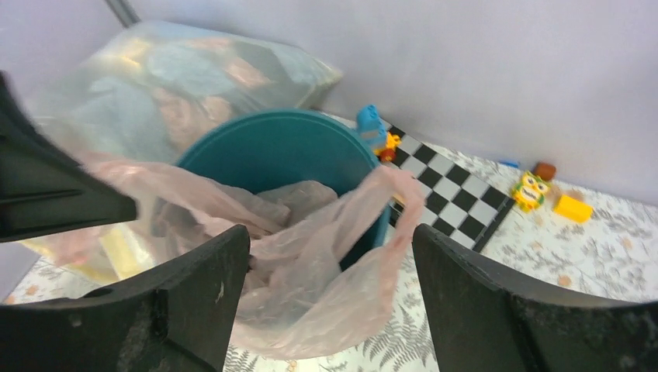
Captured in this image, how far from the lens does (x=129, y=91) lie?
0.431 metres

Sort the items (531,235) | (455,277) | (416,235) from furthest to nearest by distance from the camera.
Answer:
(531,235) → (416,235) → (455,277)

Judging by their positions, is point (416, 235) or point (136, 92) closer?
point (416, 235)

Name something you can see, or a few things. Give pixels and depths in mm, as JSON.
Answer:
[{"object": "bag", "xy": [326, 263], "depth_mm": 262}]

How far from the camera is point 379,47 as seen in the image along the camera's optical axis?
53.4 cm

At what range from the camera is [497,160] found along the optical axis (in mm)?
651

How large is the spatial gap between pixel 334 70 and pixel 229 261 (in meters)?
0.549

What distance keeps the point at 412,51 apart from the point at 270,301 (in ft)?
1.417

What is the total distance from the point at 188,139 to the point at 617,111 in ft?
1.966

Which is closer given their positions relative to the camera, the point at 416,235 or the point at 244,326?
the point at 416,235

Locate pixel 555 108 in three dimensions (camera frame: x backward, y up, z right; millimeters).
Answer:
(-505, 123, 340)

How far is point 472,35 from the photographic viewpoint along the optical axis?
45.7cm

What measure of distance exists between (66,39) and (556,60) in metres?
0.811

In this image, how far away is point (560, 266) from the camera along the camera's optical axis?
1.807 feet

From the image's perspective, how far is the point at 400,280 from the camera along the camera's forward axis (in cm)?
56.4

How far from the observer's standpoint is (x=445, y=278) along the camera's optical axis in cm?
10.7

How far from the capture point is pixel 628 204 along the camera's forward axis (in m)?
0.589

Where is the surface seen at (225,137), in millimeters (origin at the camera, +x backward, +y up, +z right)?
(-401, 63, -128)
